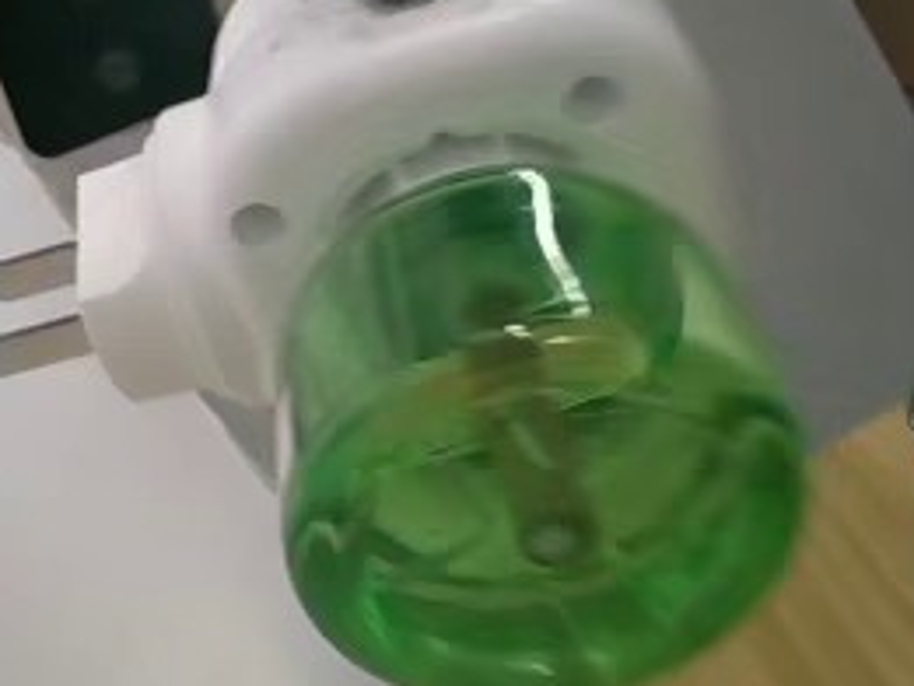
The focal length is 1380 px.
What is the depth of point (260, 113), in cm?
12.9
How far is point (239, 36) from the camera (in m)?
0.145
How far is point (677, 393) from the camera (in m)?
0.106
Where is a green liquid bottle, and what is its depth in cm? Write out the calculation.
Location: (541, 491)
Edge pixels: (288, 435), (800, 435)
Size in the image = 800 − 288 = 512 px
Physical size ≈ 4.1 cm
Distance = focal length × physical size / size in the image = 1380 × 4.1 / 512 = 11.1 cm
